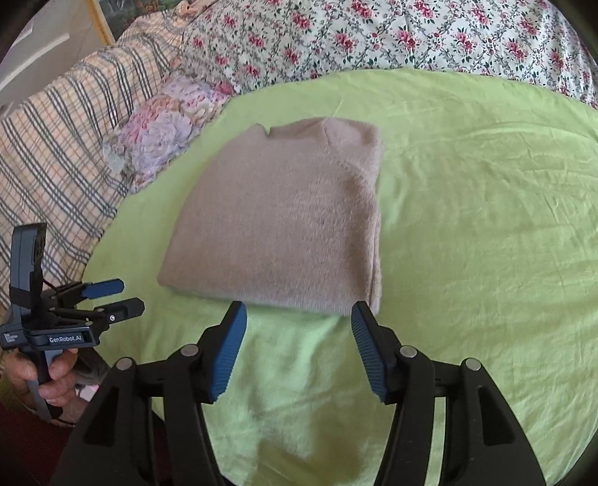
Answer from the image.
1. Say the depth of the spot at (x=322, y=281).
Around 6.9 inches
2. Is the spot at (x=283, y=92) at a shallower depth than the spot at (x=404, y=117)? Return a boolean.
False
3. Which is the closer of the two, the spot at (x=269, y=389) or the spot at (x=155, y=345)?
The spot at (x=269, y=389)
